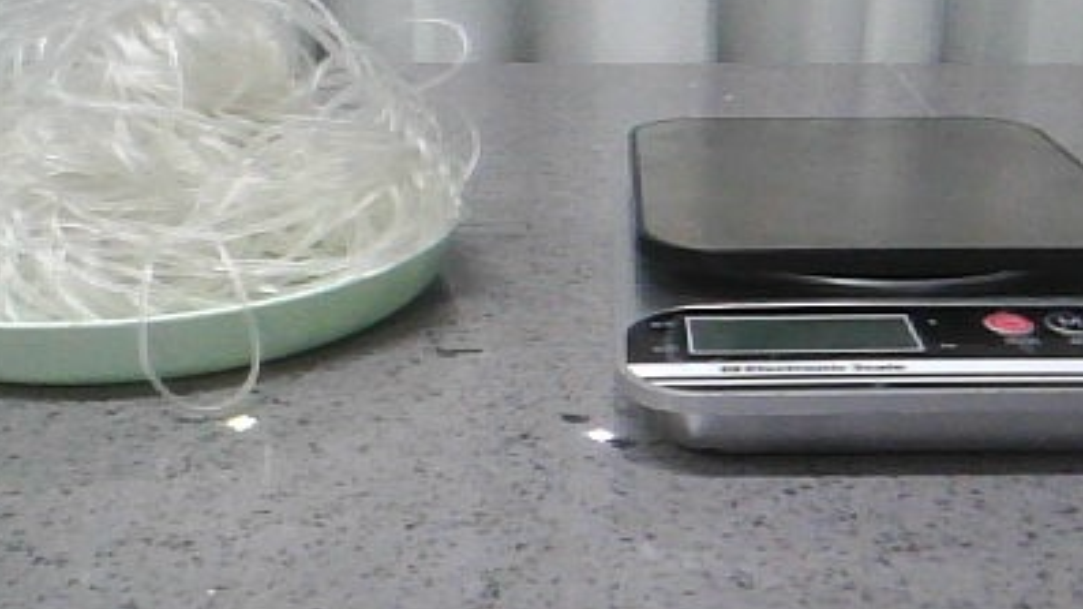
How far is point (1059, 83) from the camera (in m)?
0.820
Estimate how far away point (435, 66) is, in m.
0.765
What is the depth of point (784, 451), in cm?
30.0
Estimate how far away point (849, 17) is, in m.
0.800
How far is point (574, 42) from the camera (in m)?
0.801
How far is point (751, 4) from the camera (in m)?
0.825
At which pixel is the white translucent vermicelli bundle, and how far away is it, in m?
(135, 137), 0.343 m
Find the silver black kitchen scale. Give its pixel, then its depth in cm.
(874, 285), 34.3 cm
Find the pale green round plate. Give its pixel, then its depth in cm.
(75, 301), 34.4 cm
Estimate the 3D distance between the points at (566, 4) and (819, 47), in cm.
15.8
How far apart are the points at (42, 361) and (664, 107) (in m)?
0.502
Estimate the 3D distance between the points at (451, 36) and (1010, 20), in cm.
33.7
